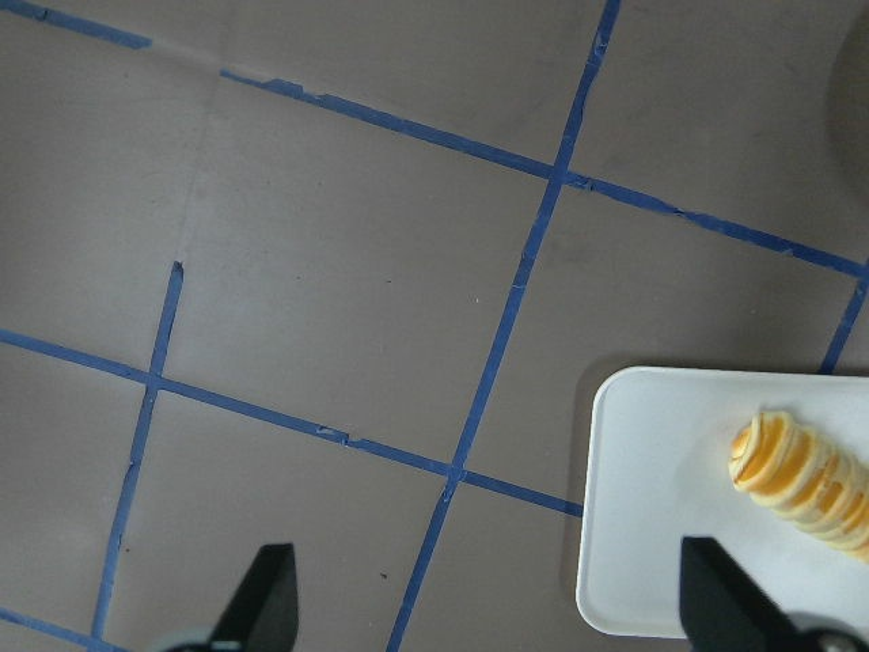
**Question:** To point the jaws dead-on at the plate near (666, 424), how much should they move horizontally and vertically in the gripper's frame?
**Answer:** right: 15.6 centimetres / down: 4.7 centimetres

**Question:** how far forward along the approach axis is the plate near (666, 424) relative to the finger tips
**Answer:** 31.0 centimetres

